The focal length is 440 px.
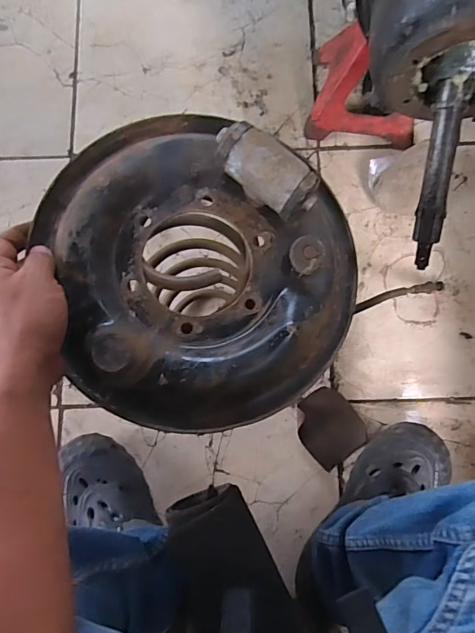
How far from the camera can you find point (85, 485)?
1.885 feet

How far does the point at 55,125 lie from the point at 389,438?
0.718 meters

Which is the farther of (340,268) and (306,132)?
(306,132)

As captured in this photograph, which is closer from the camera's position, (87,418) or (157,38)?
(87,418)

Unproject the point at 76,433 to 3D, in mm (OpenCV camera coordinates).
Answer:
(-236, 172, 639)

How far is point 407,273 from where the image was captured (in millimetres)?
678

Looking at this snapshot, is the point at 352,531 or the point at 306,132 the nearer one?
the point at 352,531

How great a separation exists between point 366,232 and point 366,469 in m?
0.355

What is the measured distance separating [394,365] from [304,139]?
391 mm

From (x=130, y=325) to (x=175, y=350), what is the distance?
41 millimetres

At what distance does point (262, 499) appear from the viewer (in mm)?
626

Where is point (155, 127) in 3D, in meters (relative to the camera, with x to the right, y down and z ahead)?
(-0.074, -0.172, 0.398)

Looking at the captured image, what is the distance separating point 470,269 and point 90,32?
74.2 centimetres

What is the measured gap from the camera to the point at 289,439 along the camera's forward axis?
63.8cm

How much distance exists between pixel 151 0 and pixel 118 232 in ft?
2.034

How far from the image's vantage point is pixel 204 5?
75.9cm

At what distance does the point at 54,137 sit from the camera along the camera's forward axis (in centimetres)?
72.8

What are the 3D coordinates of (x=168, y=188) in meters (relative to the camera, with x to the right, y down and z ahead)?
(-0.060, -0.111, 0.380)

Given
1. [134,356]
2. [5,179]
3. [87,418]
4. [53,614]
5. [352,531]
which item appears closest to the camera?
[53,614]

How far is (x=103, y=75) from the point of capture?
2.446 ft

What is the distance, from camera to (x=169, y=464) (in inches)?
25.00

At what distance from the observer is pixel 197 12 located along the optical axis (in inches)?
29.78

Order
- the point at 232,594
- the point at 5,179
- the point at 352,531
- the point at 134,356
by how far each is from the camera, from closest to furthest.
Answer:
the point at 134,356 < the point at 232,594 < the point at 352,531 < the point at 5,179
